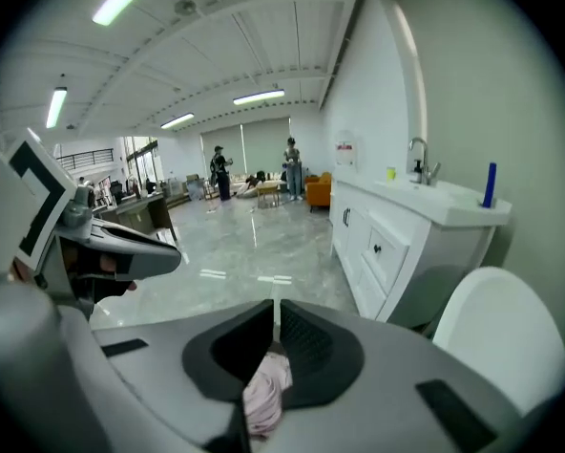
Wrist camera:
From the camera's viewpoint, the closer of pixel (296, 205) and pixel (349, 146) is pixel (349, 146).
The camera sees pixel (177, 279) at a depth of 1.18 meters.
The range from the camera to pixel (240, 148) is 4.70 meters.
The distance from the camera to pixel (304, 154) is 4.54 meters.
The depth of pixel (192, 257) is 1.54 meters.
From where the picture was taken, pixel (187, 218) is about 3.07 meters away.
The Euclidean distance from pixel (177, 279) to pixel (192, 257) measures 0.39 meters.
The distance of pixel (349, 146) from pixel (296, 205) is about 1.79 meters.
